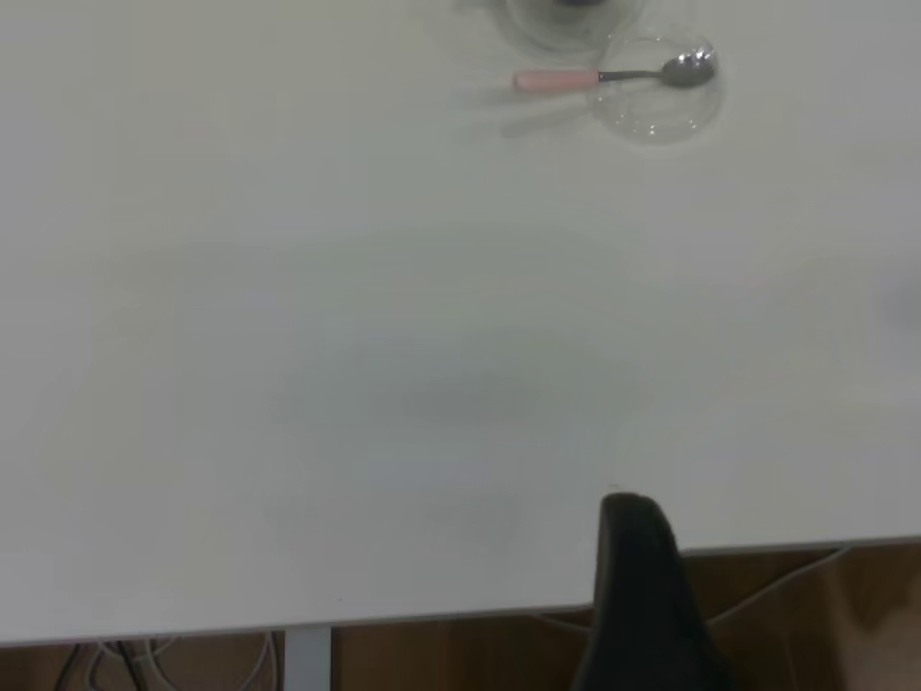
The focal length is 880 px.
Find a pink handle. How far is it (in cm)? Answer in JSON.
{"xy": [533, 79], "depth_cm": 57.9}
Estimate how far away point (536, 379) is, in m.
0.495
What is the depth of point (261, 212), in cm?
54.1
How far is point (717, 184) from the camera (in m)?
0.550
